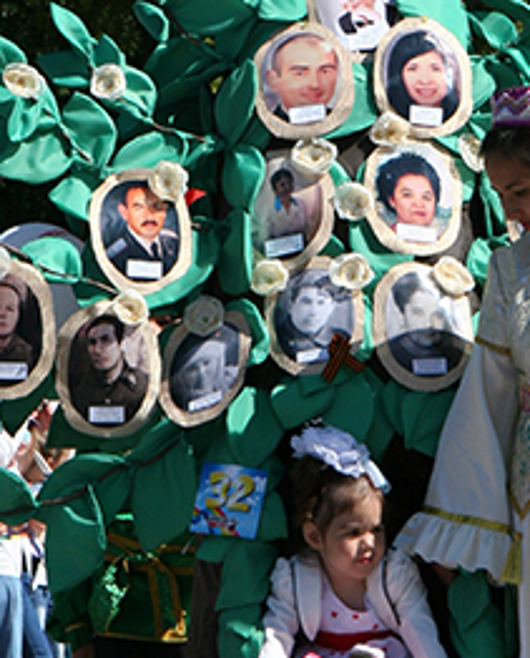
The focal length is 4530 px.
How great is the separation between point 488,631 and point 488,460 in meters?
0.47

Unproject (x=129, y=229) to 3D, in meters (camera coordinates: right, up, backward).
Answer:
(-0.32, 0.24, -10.80)

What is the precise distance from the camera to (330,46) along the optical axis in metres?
10.9

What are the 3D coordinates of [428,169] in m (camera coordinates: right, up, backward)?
(0.40, 0.39, -11.01)

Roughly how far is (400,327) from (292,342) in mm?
259

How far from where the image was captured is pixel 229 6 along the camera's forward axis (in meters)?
11.1

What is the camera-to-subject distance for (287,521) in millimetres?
10579

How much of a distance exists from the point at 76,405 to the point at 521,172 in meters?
1.31

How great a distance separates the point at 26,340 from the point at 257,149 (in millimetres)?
786

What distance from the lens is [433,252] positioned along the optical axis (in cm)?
1097

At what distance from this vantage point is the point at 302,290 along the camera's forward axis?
35.4 ft

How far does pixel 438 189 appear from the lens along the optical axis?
11017 mm

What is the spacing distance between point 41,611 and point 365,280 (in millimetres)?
11766

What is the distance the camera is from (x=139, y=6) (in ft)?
37.7

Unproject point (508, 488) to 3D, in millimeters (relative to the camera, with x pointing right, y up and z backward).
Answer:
(557, -365, -10346)

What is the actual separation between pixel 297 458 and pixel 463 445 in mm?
453

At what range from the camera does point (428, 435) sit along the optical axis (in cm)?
1070

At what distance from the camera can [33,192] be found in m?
42.5
